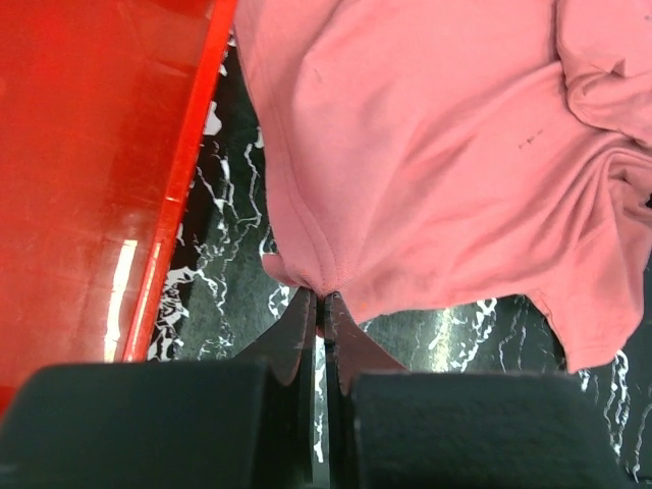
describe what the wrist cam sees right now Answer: A salmon-pink piece of fabric is spread loosely over a dark surface with white marble-like veins, and its near edge is at the tips of the dark gripper. A shiny red object with a raised rim fills the left side of the view.
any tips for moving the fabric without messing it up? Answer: Pinch an edge and lift slowly.
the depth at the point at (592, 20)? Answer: 41.2 centimeters
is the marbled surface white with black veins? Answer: No, it's dark with white veins.
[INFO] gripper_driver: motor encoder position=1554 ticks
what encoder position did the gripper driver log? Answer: 1554 ticks
